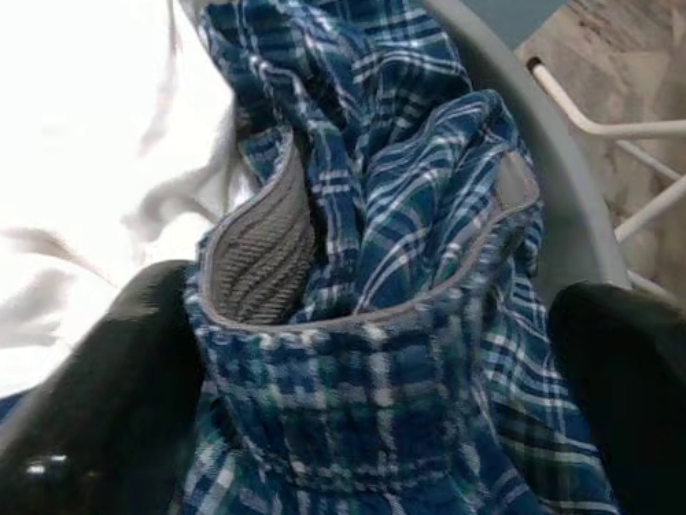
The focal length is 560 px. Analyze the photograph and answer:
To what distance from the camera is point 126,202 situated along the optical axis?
0.474 ft

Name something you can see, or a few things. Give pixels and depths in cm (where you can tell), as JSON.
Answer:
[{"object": "white cloth", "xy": [47, 144]}, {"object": "ribbed grey waistband", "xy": [264, 261], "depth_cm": 10.4}]

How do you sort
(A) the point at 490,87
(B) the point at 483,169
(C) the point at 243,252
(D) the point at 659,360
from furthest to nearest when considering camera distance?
(A) the point at 490,87
(B) the point at 483,169
(C) the point at 243,252
(D) the point at 659,360

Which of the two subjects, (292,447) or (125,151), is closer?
(292,447)

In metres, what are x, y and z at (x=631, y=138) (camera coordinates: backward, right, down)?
(-0.887, 0.462, -0.191)

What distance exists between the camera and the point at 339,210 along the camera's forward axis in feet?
0.409

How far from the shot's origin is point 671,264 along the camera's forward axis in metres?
0.986

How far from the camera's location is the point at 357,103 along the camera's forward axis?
16.2 cm

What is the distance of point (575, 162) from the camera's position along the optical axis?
22.3 cm

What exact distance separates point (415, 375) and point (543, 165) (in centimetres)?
18.2

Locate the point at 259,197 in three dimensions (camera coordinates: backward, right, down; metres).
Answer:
(-0.107, -0.016, -0.012)

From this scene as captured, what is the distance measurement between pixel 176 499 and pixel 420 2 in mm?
219

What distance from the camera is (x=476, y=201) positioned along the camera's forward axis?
0.132 m

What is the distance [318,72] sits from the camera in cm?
15.7

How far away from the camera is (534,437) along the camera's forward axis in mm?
116

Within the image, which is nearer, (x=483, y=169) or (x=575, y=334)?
(x=575, y=334)

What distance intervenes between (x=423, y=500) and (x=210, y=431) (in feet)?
0.109
